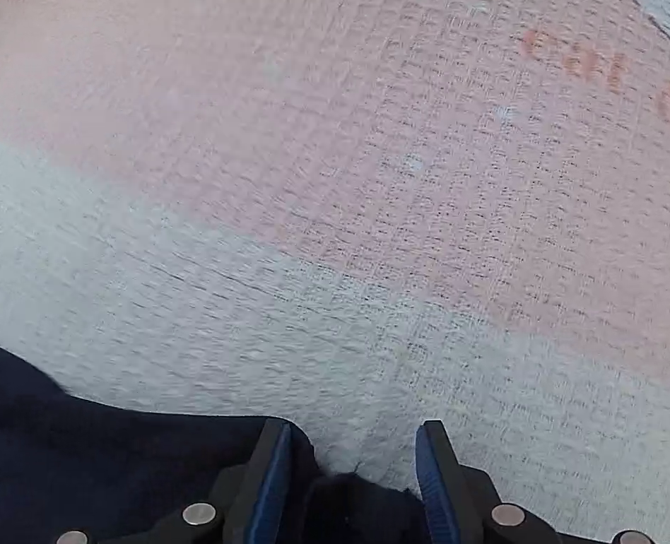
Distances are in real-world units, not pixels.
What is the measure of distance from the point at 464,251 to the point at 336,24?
138 millimetres

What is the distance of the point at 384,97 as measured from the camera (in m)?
0.20

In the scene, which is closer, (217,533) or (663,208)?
(217,533)

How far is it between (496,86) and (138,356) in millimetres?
201

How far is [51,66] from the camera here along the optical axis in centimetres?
25.0

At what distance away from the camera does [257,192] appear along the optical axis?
19.4cm

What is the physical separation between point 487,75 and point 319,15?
0.307 ft

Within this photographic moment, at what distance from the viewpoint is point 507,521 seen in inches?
2.70

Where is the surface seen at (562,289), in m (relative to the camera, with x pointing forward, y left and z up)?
(0.160, -0.092, -0.005)

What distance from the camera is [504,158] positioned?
0.18 metres

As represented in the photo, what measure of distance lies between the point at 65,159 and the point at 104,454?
7.11 inches

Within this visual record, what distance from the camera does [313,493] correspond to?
0.13m

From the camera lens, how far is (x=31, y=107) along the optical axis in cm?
24.5

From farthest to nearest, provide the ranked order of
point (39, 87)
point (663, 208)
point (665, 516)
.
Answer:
1. point (39, 87)
2. point (663, 208)
3. point (665, 516)

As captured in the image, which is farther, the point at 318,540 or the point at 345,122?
the point at 345,122

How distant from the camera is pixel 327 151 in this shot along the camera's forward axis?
7.62 inches

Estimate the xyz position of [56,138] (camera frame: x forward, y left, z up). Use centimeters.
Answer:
(23.4, 18.0, 9.2)

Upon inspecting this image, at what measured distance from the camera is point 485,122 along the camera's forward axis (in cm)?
18.3

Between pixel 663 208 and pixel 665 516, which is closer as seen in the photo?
pixel 665 516

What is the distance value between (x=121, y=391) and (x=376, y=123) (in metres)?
0.16

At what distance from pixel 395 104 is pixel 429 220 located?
6.1cm

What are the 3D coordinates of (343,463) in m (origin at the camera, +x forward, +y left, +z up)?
(0.143, -0.003, -0.067)

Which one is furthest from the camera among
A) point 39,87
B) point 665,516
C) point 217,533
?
point 39,87
